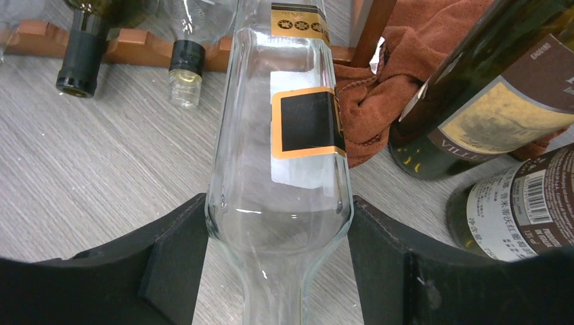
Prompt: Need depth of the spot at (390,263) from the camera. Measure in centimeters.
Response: approximately 8.8 centimeters

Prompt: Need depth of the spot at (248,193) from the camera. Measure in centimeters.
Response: approximately 12.4 centimeters

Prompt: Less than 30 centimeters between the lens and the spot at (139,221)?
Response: yes

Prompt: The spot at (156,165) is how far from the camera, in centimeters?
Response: approximately 27.5 centimeters

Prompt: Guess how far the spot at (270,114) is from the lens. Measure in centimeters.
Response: approximately 14.3 centimeters

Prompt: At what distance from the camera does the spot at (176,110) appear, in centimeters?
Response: approximately 29.1 centimeters

